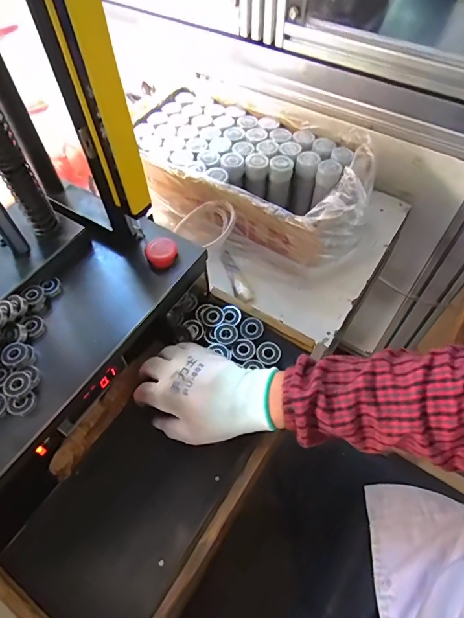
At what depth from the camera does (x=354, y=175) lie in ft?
1.803

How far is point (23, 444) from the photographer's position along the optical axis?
1.268 feet

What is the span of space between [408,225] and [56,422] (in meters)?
0.712

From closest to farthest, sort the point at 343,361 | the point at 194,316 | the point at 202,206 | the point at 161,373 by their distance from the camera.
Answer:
the point at 343,361 → the point at 161,373 → the point at 194,316 → the point at 202,206

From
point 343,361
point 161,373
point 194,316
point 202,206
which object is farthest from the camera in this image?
point 202,206

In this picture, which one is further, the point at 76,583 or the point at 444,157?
the point at 444,157

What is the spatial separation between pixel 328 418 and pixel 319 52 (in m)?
0.556

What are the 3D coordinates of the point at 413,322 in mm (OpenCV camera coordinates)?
(409, 31, 898)

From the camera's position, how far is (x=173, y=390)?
41.6 centimetres

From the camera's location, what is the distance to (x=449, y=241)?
73.1 cm

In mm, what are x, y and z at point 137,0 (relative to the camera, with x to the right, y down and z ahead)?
(-170, -552, 715)

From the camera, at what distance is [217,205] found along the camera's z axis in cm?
57.9

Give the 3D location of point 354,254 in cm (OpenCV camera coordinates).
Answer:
(19.3, -8.6, 62.9)

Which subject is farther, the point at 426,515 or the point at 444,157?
the point at 444,157

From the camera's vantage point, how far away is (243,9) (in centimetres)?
63.3

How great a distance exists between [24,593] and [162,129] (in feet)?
2.064

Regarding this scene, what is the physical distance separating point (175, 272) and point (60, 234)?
0.473 ft

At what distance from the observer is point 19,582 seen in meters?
0.402

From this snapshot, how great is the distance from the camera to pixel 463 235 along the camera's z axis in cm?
71.2

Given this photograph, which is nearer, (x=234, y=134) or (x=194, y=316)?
(x=194, y=316)

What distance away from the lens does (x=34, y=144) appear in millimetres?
470

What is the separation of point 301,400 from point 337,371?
2.04 inches

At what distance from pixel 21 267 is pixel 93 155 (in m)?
0.160
